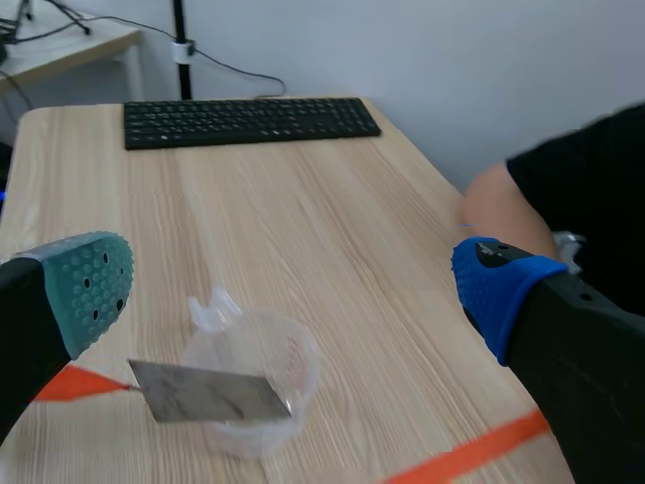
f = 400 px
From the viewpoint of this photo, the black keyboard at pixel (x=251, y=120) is 64.4 cm away.
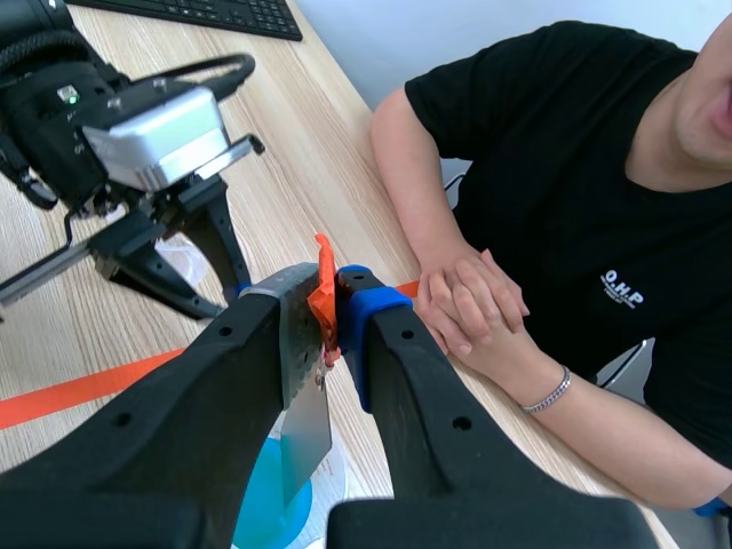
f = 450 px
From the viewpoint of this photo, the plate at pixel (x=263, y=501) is 32.5 cm away.
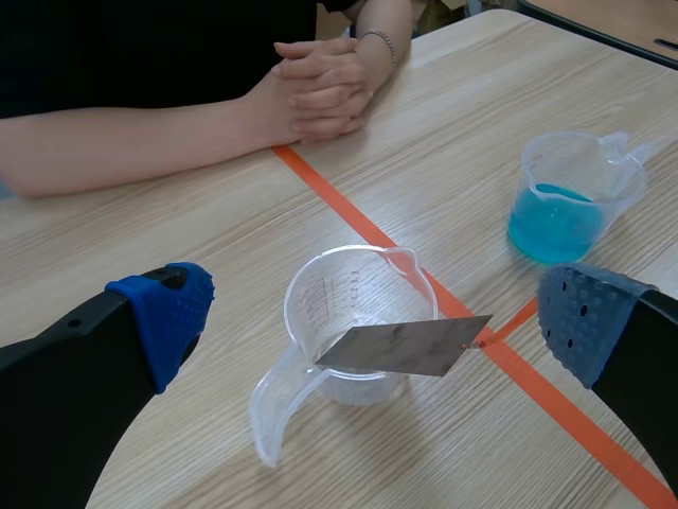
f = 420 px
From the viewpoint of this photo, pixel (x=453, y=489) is 26.8 cm away.
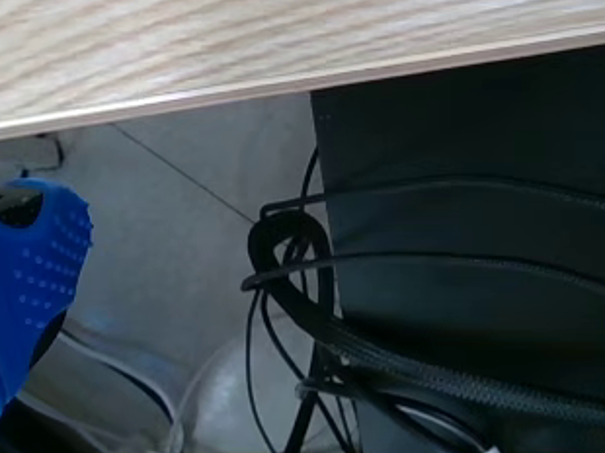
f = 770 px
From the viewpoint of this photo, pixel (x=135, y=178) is 86.8 cm away.
